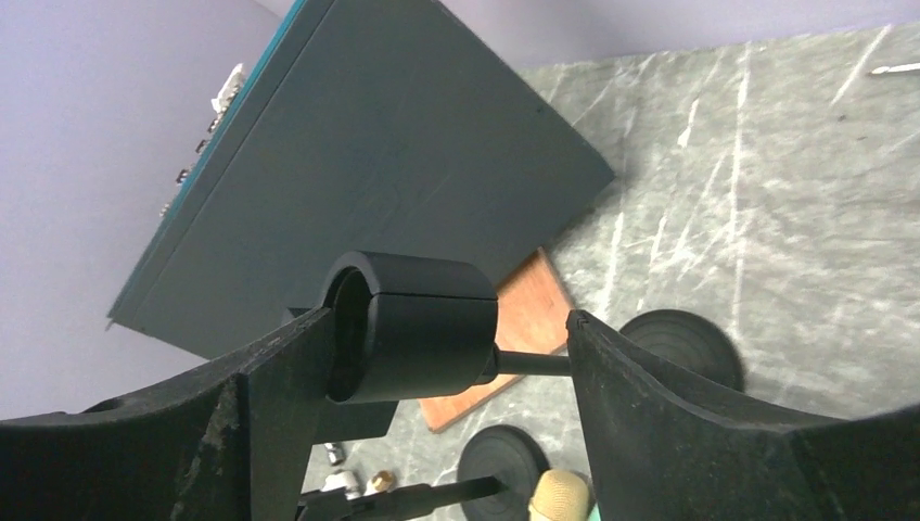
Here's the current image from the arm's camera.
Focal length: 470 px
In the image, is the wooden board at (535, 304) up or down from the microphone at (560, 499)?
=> up
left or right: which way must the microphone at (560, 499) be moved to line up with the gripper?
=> left
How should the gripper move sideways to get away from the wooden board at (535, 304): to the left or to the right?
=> left
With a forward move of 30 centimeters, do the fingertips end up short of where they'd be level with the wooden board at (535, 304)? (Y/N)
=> N
